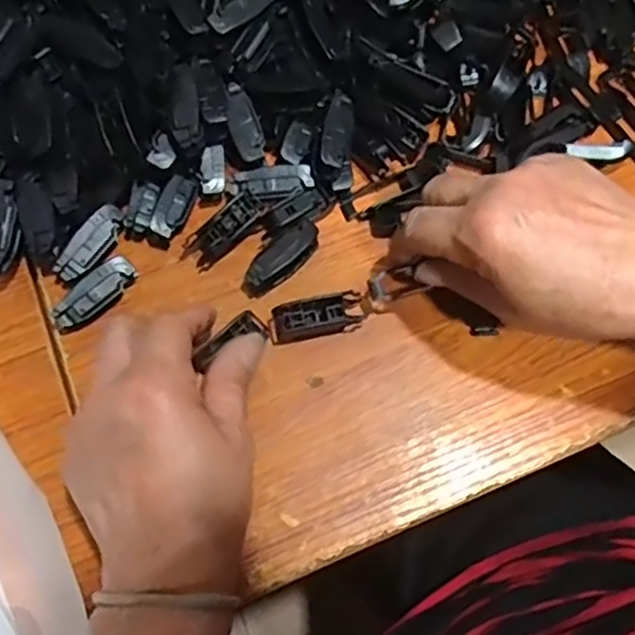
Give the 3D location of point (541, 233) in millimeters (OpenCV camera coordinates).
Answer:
(93, -35, 277)

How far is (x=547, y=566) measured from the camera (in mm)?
400

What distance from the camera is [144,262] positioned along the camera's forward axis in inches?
15.00

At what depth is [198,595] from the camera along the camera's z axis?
0.842 feet

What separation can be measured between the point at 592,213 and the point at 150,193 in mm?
233

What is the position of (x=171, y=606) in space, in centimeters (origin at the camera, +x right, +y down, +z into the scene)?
(-5.5, 10.9, 25.2)

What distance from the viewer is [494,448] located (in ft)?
1.131

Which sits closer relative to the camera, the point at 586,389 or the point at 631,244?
the point at 631,244

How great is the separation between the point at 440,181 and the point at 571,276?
0.083 m

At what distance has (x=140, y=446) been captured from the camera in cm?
26.6

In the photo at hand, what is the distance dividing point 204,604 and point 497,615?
0.194 metres

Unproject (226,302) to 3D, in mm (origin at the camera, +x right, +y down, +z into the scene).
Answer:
(-50, -8, 369)

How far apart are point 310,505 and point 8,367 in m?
0.178

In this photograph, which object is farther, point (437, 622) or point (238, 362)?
point (437, 622)

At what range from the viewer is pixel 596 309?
0.276m

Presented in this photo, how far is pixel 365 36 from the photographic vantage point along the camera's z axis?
1.342ft

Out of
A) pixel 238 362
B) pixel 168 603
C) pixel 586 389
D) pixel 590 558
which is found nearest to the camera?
pixel 168 603

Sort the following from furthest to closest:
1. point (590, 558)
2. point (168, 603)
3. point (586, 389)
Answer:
1. point (590, 558)
2. point (586, 389)
3. point (168, 603)

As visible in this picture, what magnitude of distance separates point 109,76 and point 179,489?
23.6cm

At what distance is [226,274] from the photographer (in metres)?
0.377

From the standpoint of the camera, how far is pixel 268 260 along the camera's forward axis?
0.364m

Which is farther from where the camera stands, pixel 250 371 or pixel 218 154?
pixel 218 154

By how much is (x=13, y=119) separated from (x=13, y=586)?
0.237m
